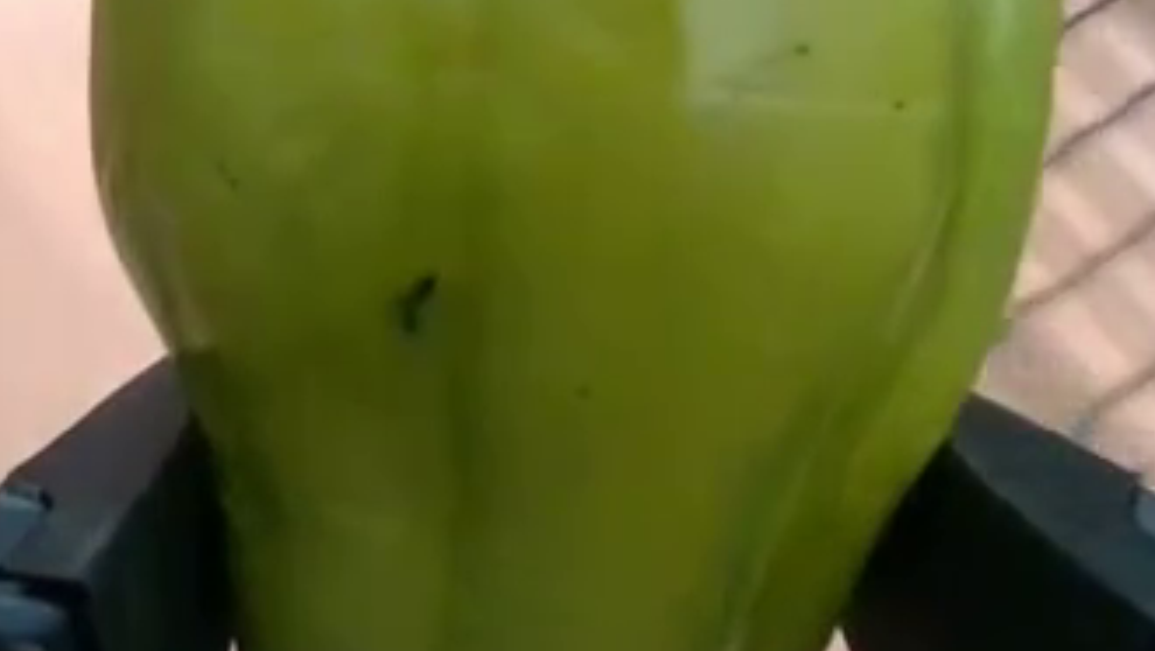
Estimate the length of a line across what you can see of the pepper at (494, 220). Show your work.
Actual size: about 7.1 cm
Edges: (110, 220), (1030, 220)
Apparent size = 1030 - 110 = 920 px
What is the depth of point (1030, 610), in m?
0.069
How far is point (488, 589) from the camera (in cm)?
8.5
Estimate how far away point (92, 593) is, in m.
0.061
